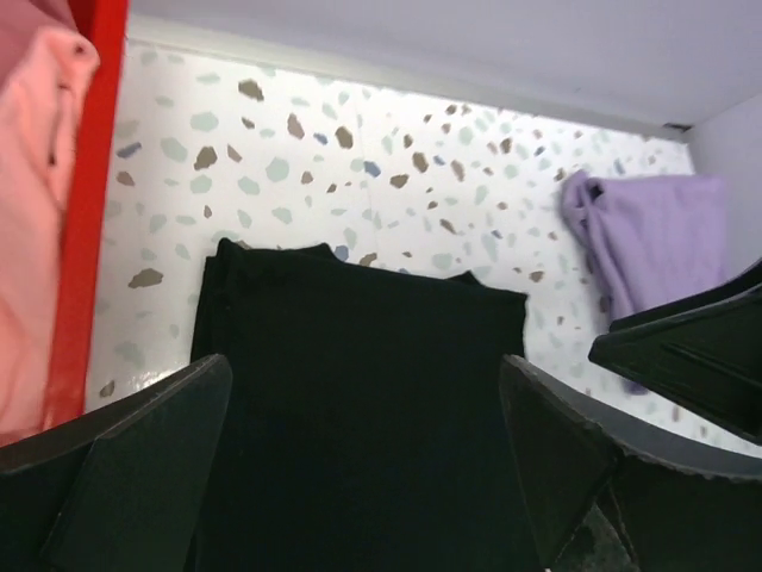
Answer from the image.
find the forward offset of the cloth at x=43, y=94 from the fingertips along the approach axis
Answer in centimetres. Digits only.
11.7
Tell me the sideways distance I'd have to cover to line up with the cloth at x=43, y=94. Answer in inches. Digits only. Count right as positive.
-5.6
